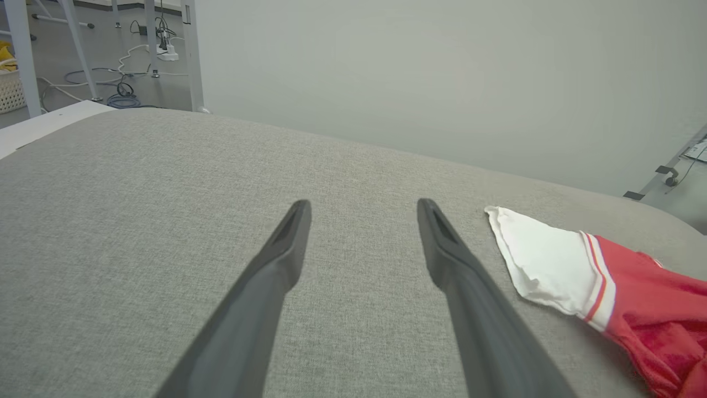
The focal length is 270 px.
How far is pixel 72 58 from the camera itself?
1.276m

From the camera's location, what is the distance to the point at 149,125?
33.5 centimetres

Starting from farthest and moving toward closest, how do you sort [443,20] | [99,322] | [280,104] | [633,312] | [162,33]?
[162,33]
[280,104]
[443,20]
[633,312]
[99,322]

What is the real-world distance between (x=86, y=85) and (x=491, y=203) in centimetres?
156.5

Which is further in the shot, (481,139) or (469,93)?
(481,139)

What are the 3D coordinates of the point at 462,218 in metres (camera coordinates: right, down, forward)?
(0.121, 0.031, 0.296)

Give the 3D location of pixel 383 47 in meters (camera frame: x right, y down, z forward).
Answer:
(0.060, -0.283, 0.535)

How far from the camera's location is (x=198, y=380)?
0.050 meters

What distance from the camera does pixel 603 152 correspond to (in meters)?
0.647

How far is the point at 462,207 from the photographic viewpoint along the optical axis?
1.028 feet

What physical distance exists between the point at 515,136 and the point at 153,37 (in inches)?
61.44

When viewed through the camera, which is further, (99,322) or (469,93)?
(469,93)

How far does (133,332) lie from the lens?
153 millimetres

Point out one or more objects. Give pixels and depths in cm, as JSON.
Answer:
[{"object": "garment", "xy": [558, 260], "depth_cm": 25.4}]

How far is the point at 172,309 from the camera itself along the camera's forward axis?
0.167 metres

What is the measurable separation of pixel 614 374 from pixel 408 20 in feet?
1.851

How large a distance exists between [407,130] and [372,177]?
1.152 feet

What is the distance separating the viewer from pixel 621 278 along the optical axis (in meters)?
0.232
